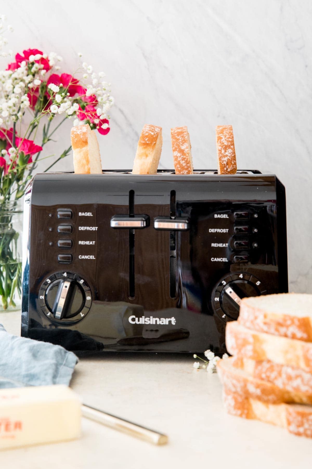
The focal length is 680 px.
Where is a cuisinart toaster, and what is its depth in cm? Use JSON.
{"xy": [149, 256], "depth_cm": 70.3}
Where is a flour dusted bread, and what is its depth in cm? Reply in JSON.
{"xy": [148, 150], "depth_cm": 76.7}
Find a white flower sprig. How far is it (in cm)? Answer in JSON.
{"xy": [208, 361], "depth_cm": 70.6}
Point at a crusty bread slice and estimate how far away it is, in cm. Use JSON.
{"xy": [85, 150], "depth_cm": 76.0}
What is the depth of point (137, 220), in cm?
70.1
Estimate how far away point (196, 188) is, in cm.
70.3
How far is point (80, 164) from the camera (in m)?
0.763
